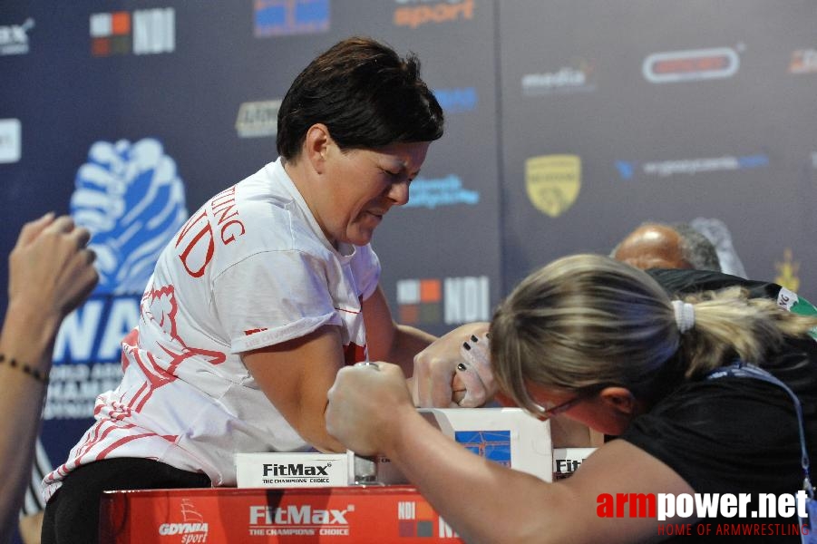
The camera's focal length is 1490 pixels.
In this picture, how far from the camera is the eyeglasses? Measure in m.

1.70 m.

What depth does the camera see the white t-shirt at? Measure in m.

1.89 m.

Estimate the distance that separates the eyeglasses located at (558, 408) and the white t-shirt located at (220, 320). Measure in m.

0.46 m.

